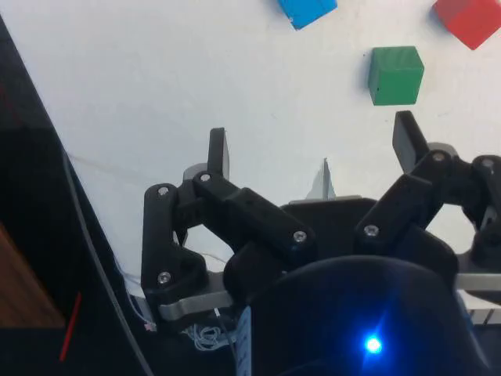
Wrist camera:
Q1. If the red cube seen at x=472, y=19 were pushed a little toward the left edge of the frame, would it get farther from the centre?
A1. no

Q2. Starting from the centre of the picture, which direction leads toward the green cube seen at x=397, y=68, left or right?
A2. right

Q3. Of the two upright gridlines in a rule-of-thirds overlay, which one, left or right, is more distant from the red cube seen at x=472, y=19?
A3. left

